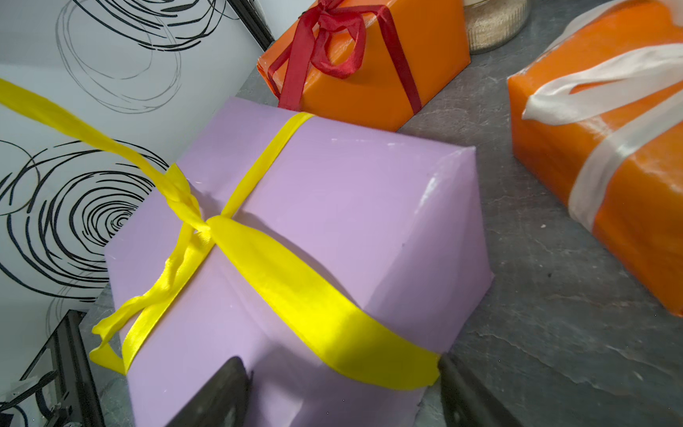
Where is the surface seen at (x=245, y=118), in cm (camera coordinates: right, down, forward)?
(-7.5, -7.0, 20.8)

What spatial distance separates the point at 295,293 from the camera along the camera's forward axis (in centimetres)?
9.8

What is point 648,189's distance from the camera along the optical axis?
0.365 ft

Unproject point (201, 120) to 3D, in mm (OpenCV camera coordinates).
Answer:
(-342, -213, 651)

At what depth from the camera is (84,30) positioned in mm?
484

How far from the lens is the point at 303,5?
0.606 m

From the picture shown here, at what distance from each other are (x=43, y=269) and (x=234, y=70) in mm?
559

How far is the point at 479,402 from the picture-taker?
0.069m

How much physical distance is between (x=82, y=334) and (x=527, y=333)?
2.158 ft

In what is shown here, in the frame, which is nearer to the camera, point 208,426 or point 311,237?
point 208,426

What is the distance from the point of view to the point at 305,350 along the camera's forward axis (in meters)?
0.091

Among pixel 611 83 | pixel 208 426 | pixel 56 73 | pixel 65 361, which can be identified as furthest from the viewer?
pixel 56 73

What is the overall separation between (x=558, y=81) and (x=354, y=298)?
15.9 cm

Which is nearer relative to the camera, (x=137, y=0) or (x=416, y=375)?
(x=416, y=375)

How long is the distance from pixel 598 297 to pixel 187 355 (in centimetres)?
22.6

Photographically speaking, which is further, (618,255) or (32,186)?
(32,186)

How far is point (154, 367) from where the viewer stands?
0.406 feet

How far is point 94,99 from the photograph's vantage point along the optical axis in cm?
50.8

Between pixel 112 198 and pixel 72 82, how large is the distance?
20.5 centimetres

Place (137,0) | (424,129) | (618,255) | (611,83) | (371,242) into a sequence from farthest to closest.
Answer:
(137,0), (424,129), (618,255), (611,83), (371,242)

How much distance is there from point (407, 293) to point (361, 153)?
0.061 meters

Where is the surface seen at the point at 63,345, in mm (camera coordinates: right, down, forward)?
(-495, 219, 469)

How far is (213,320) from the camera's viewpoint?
0.388ft
